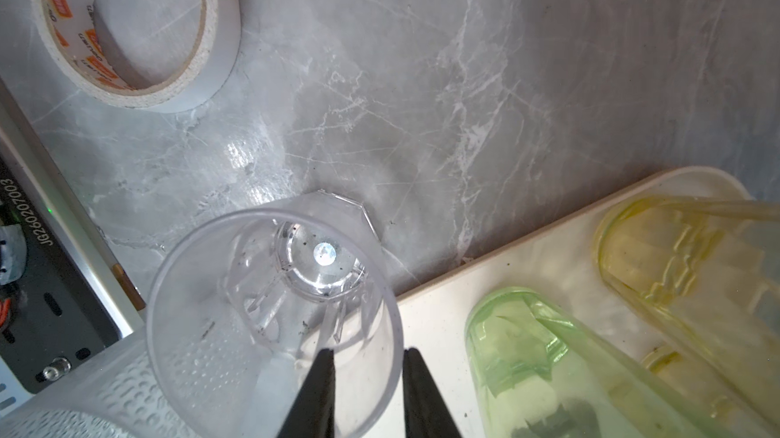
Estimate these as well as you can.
The move that takes the tool tip to the tape roll seen at (138, 20), in its own frame, is 12.9 cm left, 9.3 cm up and 13.0 cm forward.
The photo places the tray seen at (437, 319) at a depth of 18.5 cm.
To center on the tray seen at (437, 319), the arm must translate right.
